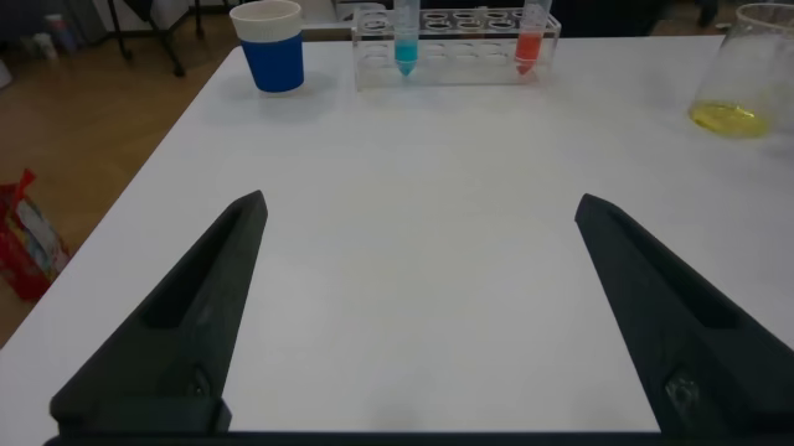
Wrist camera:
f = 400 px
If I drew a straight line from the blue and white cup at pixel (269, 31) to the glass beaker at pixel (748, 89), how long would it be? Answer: around 18.6 inches
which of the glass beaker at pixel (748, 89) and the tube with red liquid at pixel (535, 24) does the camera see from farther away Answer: the tube with red liquid
